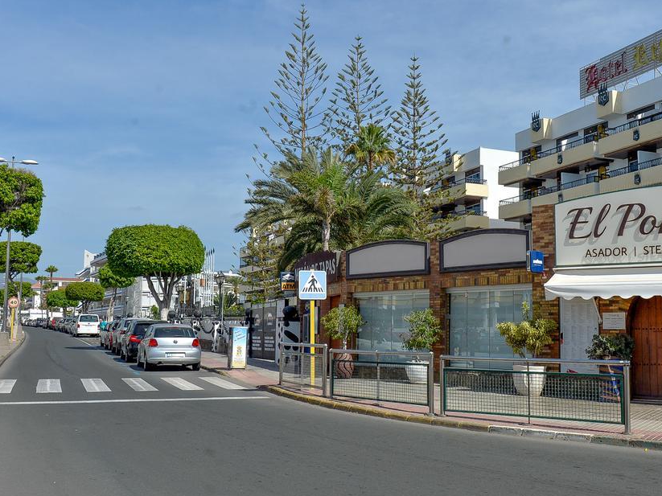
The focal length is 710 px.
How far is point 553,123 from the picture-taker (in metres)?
55.5

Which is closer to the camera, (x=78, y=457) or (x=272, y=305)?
(x=78, y=457)

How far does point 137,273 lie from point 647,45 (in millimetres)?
40768

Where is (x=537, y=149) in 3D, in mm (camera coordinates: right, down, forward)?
(16981, -8064, 57095)

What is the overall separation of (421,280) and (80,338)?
4890 centimetres

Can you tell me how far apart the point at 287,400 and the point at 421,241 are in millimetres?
5934

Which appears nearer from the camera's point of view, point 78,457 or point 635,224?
point 78,457

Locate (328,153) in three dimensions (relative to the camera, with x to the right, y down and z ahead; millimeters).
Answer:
(-81, -3959, 29593)

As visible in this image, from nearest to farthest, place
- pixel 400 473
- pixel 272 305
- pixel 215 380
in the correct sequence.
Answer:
pixel 400 473 < pixel 215 380 < pixel 272 305

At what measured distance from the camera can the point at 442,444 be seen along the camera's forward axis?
1017 centimetres

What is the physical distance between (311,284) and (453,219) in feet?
112

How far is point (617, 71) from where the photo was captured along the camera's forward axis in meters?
50.0

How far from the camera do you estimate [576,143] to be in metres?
51.7

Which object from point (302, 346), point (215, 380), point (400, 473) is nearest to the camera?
point (400, 473)

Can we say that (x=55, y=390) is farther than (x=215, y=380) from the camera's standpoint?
No

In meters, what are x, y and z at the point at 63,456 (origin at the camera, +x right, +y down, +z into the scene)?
(-3.39, 2.65, 9.18)

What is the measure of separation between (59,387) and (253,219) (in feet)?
41.3

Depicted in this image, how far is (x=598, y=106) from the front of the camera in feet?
164

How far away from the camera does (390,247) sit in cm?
2070

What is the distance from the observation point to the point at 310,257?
25683 millimetres

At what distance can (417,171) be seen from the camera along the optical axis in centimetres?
4737

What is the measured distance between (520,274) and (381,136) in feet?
75.1

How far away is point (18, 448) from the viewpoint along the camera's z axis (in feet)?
32.1
